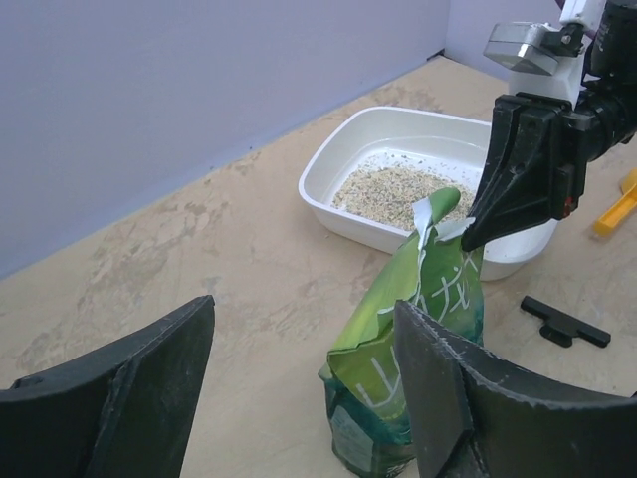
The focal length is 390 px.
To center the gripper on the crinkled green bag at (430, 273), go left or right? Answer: right
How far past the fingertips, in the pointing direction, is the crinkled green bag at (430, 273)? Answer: 9.7 centimeters
